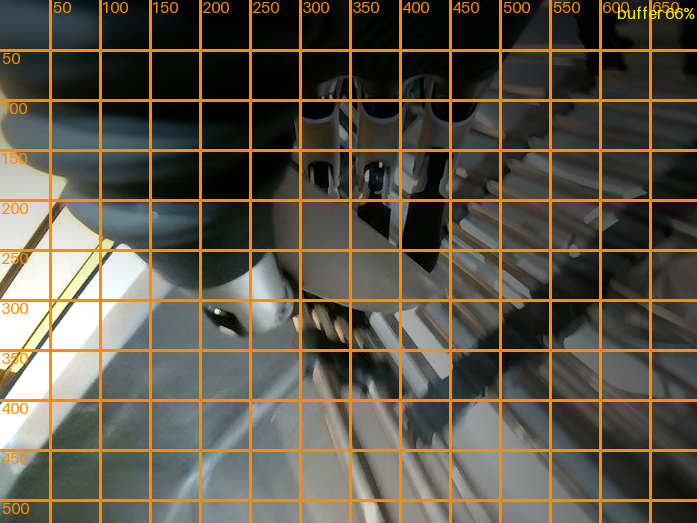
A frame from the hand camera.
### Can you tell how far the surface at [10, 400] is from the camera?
34.3 centimetres

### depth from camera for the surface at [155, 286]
29.2 centimetres

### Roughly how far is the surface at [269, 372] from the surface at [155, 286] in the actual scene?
17.1 centimetres

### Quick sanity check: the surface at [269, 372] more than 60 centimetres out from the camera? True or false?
false

